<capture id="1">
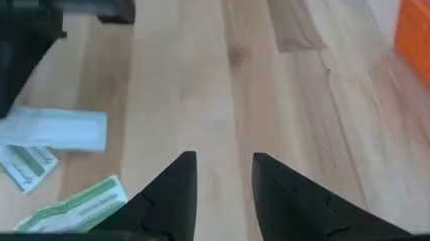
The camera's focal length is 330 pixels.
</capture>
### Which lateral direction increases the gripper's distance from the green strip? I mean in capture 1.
right

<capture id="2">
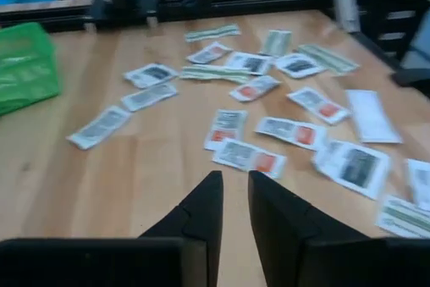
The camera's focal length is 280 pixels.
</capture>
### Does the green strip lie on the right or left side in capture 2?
right

